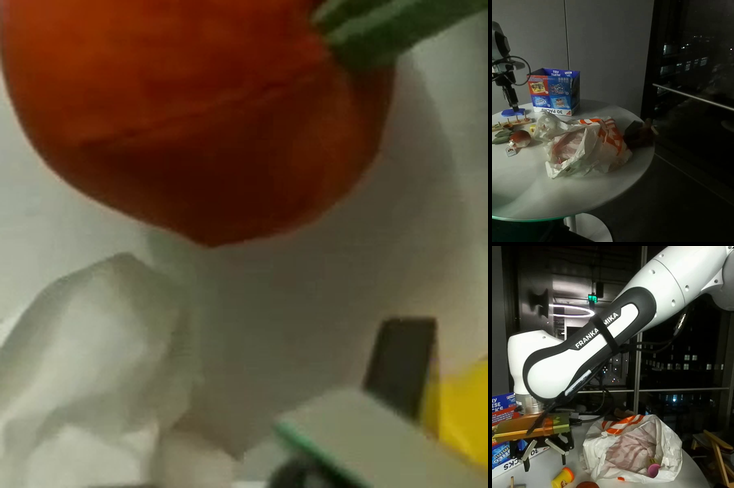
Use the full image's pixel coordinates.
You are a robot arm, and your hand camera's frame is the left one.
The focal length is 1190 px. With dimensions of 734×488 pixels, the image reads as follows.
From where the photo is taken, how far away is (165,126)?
225 mm

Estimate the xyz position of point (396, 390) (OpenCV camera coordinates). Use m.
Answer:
(0.017, 0.017, 0.134)

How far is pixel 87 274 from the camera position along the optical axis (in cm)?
27.9

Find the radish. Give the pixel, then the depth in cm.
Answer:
(189, 57), 22.3 cm

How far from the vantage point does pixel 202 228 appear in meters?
0.25

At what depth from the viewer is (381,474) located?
11.1cm

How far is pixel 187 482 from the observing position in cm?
30.8

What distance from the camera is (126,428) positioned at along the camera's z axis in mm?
277

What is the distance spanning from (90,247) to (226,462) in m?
0.07

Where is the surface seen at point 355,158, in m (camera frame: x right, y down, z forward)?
(0.023, -0.018, 0.249)

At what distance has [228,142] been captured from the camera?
0.23 m

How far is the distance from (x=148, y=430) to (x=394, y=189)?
80mm

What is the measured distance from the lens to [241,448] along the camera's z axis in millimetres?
342

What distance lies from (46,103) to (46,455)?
7.3cm

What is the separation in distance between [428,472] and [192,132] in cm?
12.7
